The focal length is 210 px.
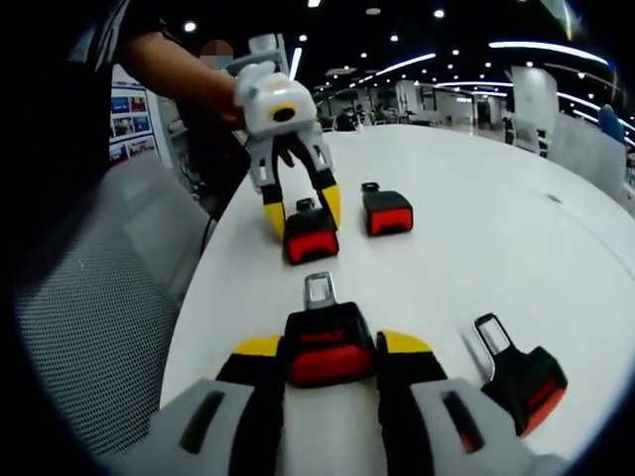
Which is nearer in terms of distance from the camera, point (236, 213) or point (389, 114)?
point (236, 213)

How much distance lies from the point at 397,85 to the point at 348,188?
242.46 inches

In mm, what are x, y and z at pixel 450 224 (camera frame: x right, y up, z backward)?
(145, 22, -211)

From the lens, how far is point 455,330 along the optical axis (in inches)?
4.39

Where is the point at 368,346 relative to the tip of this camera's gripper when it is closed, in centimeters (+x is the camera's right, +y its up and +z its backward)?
(1.9, 0.7, 2.6)

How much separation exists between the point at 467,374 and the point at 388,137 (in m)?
0.98

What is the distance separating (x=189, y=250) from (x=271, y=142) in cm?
18.9

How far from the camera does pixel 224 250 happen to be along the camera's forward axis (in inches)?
9.95

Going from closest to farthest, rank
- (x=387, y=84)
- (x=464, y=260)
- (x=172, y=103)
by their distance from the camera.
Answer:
(x=464, y=260), (x=172, y=103), (x=387, y=84)

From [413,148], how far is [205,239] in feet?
2.08

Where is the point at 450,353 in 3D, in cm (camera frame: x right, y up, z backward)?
(7.8, -6.8, -10.0)

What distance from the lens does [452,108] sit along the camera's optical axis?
3971 mm

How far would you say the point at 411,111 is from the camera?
4472mm

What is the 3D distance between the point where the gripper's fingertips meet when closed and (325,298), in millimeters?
35

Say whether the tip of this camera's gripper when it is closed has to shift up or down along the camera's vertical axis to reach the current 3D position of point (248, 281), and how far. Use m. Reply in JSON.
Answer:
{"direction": "up", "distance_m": 0.025}

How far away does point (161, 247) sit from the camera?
0.21 m

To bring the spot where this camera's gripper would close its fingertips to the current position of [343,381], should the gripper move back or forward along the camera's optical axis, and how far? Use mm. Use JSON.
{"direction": "back", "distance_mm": 27}

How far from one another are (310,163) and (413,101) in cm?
615.8

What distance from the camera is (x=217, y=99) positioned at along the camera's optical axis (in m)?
0.21

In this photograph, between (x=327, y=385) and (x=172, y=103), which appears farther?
(x=172, y=103)

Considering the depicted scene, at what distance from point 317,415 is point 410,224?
189 millimetres

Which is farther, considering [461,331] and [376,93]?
[376,93]

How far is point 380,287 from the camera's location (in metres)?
0.16

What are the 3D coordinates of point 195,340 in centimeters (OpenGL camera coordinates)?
(-11.0, -8.2, -13.9)

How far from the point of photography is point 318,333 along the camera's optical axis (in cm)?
10.8

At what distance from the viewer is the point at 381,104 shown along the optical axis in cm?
474.9

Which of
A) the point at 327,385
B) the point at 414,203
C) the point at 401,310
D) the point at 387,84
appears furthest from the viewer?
the point at 387,84
